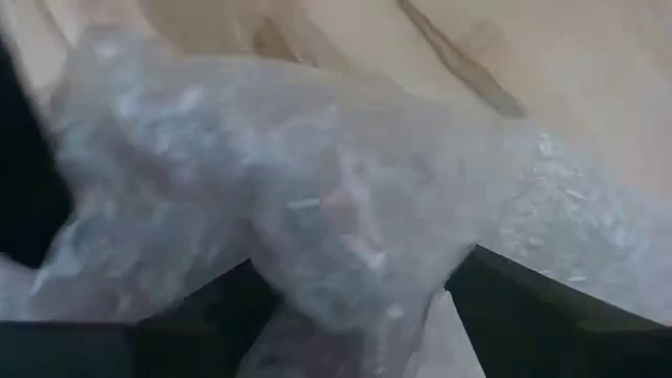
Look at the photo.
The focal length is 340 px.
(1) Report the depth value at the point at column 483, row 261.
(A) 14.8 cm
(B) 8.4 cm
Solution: B
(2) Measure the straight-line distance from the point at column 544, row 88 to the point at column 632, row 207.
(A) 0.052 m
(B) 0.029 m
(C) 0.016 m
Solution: A
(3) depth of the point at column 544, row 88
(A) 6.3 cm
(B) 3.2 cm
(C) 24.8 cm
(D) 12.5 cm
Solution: D
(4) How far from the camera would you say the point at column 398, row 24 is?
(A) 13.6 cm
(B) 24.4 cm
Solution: A
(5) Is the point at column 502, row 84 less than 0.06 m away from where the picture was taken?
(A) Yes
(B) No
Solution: B
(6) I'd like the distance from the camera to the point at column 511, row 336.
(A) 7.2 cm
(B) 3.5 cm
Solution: A
